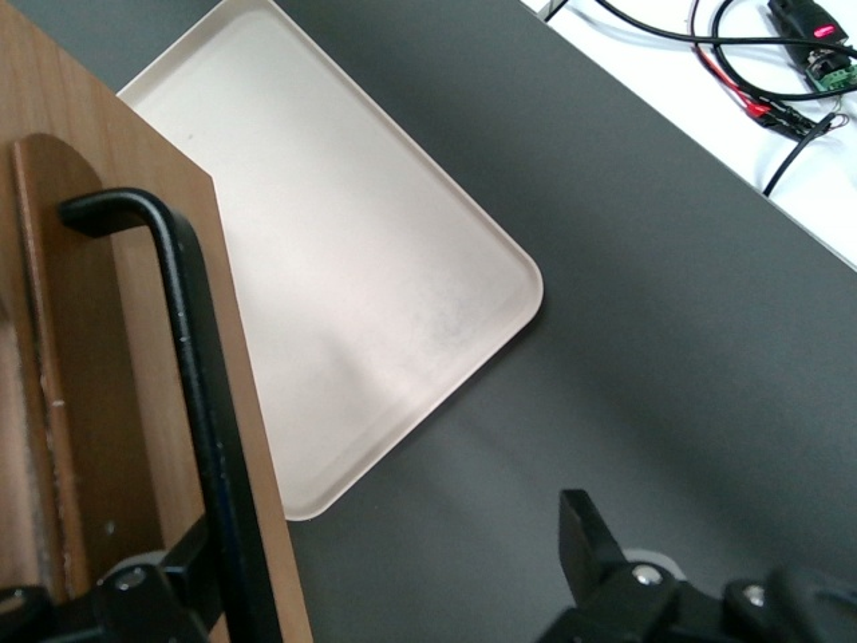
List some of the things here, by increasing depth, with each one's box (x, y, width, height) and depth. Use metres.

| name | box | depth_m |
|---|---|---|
| wooden box with handle | [0, 0, 311, 640] | 0.124 |
| black power connector | [769, 0, 88, 91] | 0.399 |
| black power connector | [746, 98, 71, 44] | 0.403 |
| beige rectangular tray | [121, 0, 421, 520] | 0.408 |

